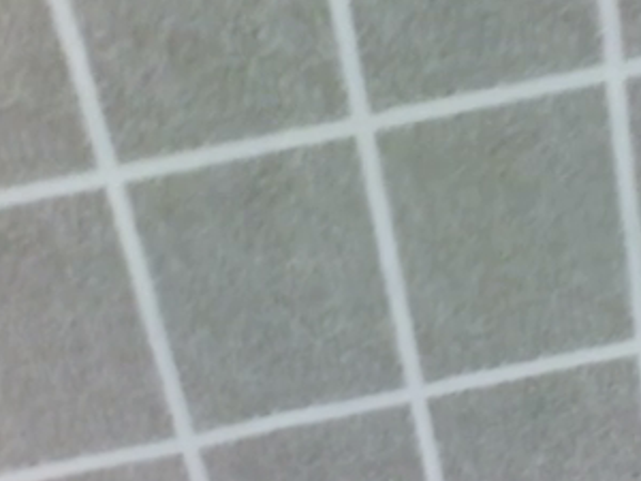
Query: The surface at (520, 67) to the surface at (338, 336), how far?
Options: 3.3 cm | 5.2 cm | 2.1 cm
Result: 5.2 cm
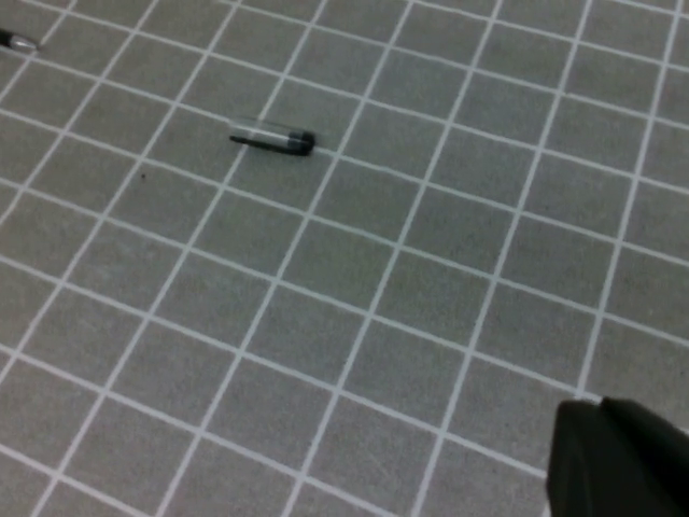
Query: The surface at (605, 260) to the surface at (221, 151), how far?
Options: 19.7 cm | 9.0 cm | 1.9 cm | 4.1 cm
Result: 19.7 cm
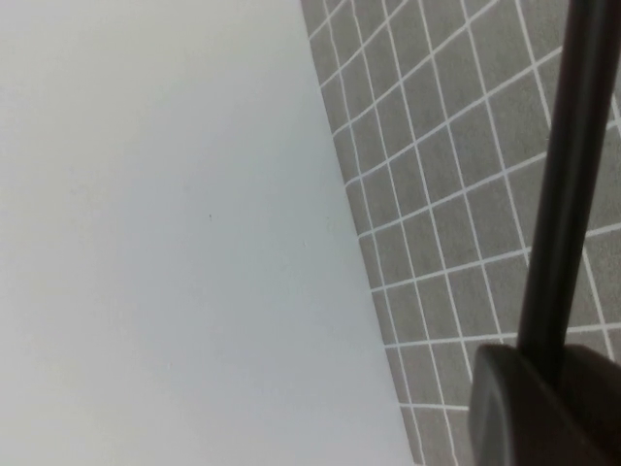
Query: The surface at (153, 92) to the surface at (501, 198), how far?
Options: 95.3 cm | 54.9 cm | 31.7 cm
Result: 31.7 cm
